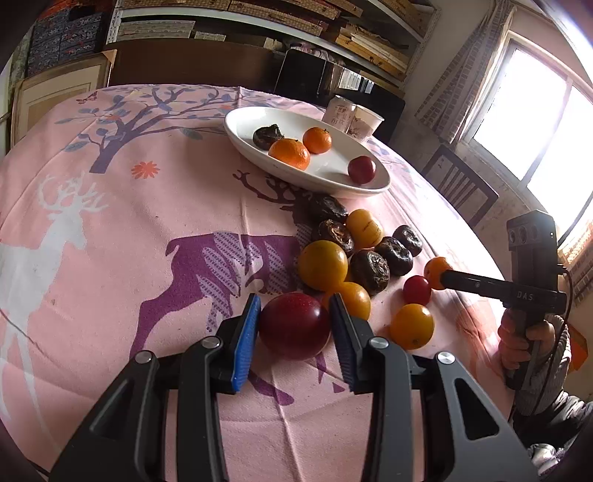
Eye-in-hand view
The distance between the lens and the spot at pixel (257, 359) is 4.8 inches.
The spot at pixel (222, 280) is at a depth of 6.0 inches.
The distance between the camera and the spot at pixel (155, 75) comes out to 27.9 inches.
